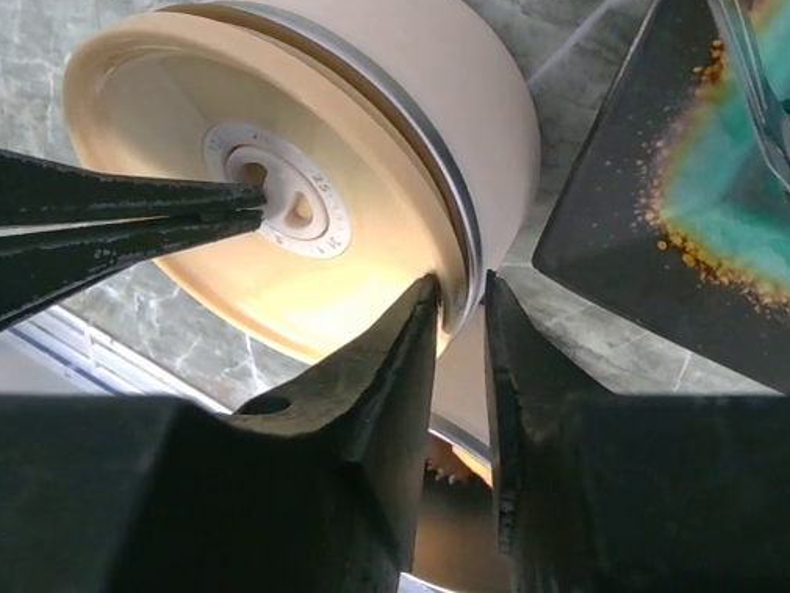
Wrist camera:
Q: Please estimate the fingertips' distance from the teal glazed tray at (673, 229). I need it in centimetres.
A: About 6.9 cm.
